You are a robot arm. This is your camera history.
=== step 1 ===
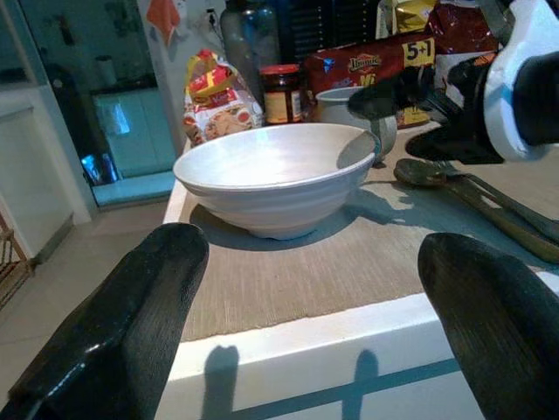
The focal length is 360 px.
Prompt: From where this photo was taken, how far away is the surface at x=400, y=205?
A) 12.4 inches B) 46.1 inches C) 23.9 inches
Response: A) 12.4 inches

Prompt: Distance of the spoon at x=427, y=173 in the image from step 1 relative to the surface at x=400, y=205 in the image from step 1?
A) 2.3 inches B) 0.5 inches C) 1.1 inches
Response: A) 2.3 inches

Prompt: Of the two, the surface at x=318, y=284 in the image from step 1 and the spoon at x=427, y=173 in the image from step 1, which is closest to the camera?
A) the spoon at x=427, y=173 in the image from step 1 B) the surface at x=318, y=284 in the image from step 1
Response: B) the surface at x=318, y=284 in the image from step 1

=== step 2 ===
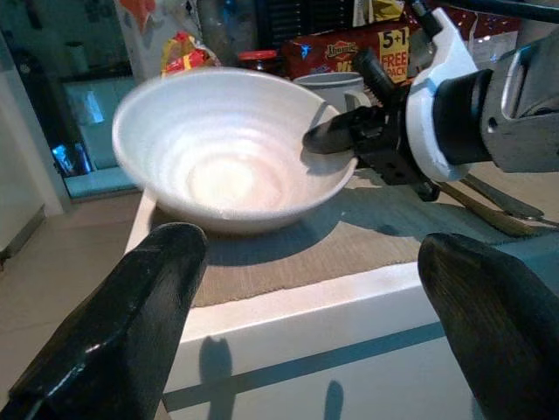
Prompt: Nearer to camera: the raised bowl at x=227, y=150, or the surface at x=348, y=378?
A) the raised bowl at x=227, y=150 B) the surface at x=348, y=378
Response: B) the surface at x=348, y=378

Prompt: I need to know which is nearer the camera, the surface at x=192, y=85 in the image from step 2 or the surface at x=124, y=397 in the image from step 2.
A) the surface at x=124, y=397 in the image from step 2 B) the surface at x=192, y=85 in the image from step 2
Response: A) the surface at x=124, y=397 in the image from step 2

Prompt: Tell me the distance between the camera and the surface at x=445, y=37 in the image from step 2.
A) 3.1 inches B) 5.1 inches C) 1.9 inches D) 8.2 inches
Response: D) 8.2 inches

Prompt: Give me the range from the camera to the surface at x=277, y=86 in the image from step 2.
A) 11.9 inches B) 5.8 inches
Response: A) 11.9 inches

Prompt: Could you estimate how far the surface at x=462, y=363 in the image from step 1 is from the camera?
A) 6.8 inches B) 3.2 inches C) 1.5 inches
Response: B) 3.2 inches

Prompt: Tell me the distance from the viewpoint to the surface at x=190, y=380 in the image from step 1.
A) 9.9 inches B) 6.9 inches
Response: B) 6.9 inches

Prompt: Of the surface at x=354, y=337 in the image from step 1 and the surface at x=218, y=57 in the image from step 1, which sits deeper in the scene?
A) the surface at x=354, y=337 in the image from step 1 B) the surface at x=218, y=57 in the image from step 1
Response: B) the surface at x=218, y=57 in the image from step 1

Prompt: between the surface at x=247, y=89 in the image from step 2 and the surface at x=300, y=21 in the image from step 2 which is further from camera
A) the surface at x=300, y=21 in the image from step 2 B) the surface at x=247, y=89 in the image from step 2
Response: A) the surface at x=300, y=21 in the image from step 2

